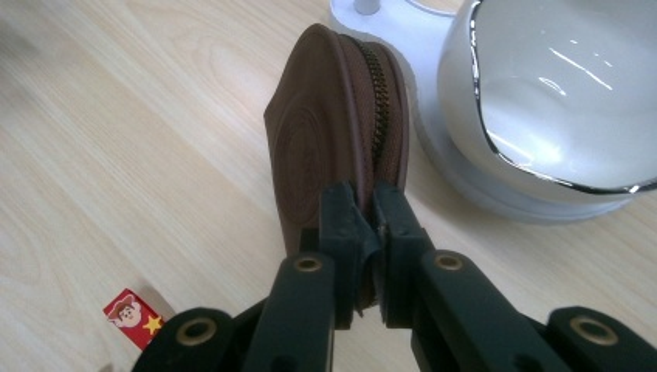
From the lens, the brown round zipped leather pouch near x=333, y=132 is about 0.12 m away.
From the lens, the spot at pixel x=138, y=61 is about 0.27 m away.
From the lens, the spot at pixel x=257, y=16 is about 0.28 m away.
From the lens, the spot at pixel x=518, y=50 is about 0.23 m away.
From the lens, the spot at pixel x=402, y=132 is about 0.13 m away.
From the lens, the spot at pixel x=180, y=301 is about 0.21 m away.
